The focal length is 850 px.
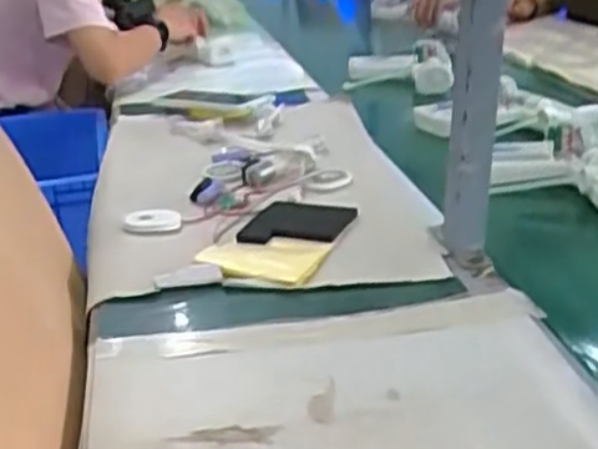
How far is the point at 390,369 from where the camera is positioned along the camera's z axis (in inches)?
23.13

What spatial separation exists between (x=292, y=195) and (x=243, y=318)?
25.0 cm

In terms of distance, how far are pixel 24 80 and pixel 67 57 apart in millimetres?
176

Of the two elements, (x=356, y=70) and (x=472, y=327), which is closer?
(x=472, y=327)

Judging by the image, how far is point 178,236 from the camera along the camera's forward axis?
83.5 centimetres

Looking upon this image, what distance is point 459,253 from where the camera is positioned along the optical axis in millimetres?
772

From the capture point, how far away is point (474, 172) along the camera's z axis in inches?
29.12

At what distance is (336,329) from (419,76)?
2.906ft

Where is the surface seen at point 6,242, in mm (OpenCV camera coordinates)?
(-277, 17, 802)

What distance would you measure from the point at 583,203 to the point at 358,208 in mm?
269

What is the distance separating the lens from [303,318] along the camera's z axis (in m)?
0.666

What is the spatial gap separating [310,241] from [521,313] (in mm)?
225

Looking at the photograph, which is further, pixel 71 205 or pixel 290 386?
pixel 71 205

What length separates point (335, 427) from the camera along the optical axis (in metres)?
0.530

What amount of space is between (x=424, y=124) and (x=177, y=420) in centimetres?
79.0

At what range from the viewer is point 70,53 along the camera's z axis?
1.499 metres

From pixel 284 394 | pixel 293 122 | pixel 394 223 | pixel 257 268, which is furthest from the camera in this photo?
pixel 293 122

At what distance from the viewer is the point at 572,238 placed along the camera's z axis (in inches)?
36.80

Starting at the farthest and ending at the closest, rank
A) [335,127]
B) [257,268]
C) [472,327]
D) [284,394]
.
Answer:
1. [335,127]
2. [257,268]
3. [472,327]
4. [284,394]

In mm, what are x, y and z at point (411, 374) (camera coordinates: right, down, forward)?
(78, 104, 585)

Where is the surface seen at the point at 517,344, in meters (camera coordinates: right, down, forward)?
(0.155, 0.085, 0.602)

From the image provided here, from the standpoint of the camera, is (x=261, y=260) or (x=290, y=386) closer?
(x=290, y=386)

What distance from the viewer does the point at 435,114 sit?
1.232 metres
